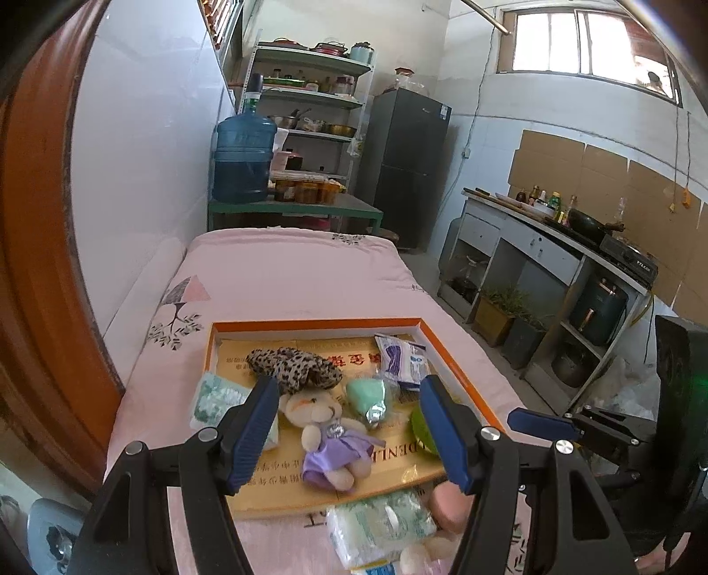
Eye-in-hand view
Given pixel (130,277) and pixel (155,202), return the one farther from the camera.
(A) pixel (130,277)
(B) pixel (155,202)
B
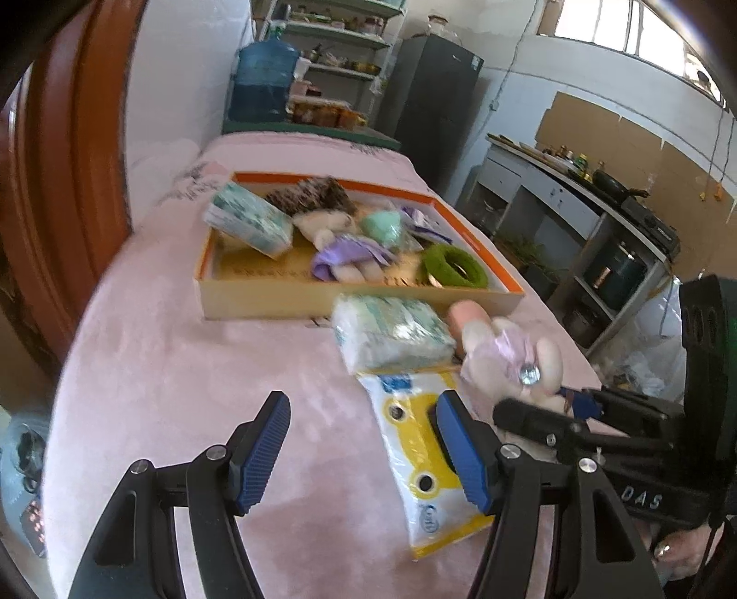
Given the bunny near (510,354) and pixel (416,518), return the one farther from the camera.
(A) the bunny near (510,354)
(B) pixel (416,518)
A
